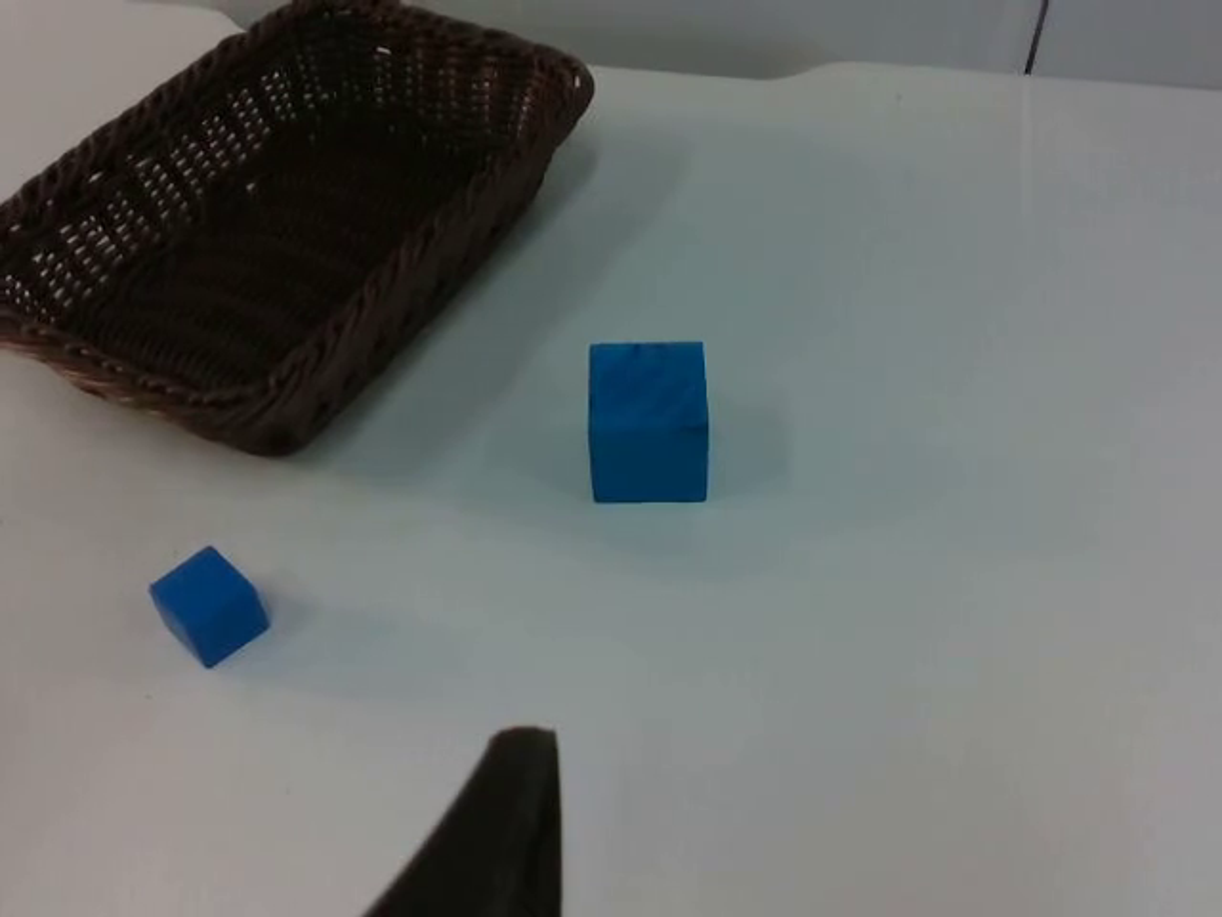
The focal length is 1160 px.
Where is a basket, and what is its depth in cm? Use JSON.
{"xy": [289, 213], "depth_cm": 62.6}
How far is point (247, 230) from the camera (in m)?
0.617
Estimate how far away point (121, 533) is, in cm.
50.3
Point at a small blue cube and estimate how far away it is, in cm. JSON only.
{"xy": [207, 604], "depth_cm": 44.5}
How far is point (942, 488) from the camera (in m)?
0.506
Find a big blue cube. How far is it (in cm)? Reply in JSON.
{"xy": [650, 423], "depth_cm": 46.8}
